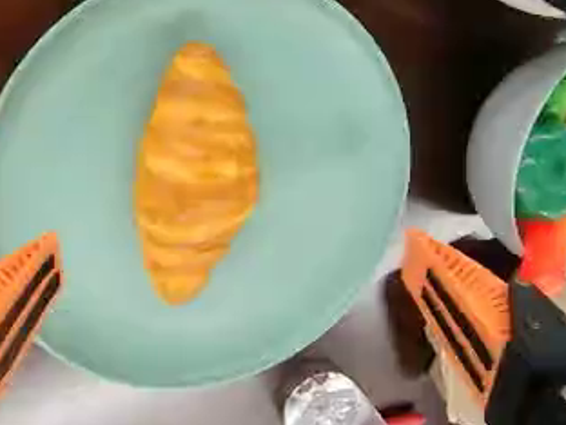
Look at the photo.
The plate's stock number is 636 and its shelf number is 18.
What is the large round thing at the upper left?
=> It is a pale green plate.
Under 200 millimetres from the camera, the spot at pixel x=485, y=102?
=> nope
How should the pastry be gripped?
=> Gently, across its narrow middle.
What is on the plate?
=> Croissant
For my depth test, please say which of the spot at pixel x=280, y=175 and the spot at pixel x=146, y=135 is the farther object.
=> spot at pixel x=280, y=175
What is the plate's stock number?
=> It is 636.
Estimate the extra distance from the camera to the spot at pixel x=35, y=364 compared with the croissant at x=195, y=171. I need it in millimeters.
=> 49
